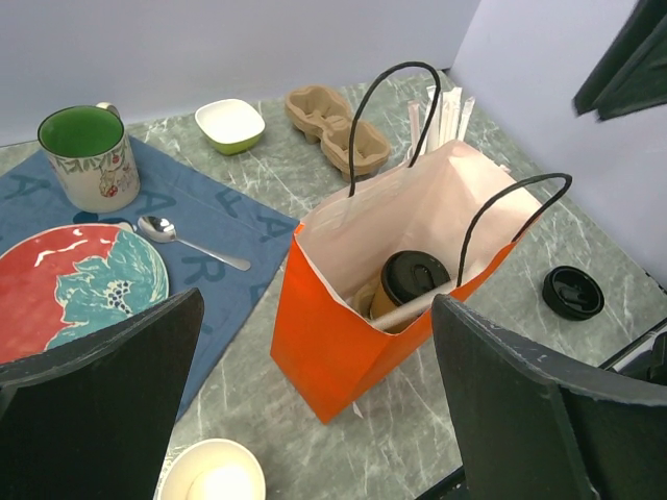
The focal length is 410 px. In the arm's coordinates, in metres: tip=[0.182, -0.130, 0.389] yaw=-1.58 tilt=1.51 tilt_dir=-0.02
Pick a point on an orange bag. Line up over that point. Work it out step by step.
Orange bag: pixel (427, 207)
Where the gripper would land: (259, 463)
Offset right in the image ≈ 0.156 m
Offset up in the image ≈ 0.249 m
Image right, in the arm's axes = (cos(yaw), sin(yaw)) = (cos(-1.58), sin(-1.58)) = (-0.009, -1.000)
Image up, in the arm's axes = (-sin(yaw), cos(yaw)) = (1.000, -0.009)
Move = offset right × image right + offset up × image up = 0.156 × (-0.009, -1.000) + 0.249 × (1.000, -0.009) = (0.248, -0.158) m
Target = tip + move = (0.182, -0.130) + (0.248, -0.158) = (0.430, -0.288) m
Distance to move = √(0.248² + (-0.158)²) = 0.294 m
Already lined up (within 0.02 m)? 0.294 ≥ 0.02, so no
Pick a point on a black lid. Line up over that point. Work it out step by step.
Black lid: pixel (411, 273)
Where the gripper would land: (259, 463)
Offset right in the image ≈ 0.145 m
Offset up in the image ≈ 0.185 m
Image right, in the arm's axes = (cos(yaw), sin(yaw)) = (cos(-1.58), sin(-1.58)) = (-0.009, -1.000)
Image up, in the arm's axes = (-sin(yaw), cos(yaw)) = (1.000, -0.009)
Move = offset right × image right + offset up × image up = 0.145 × (-0.009, -1.000) + 0.185 × (1.000, -0.009) = (0.184, -0.147) m
Target = tip + move = (0.182, -0.130) + (0.184, -0.147) = (0.366, -0.277) m
Distance to move = √(0.184² + (-0.147)²) = 0.236 m
Already lined up (within 0.02 m)? 0.236 ≥ 0.02, so no
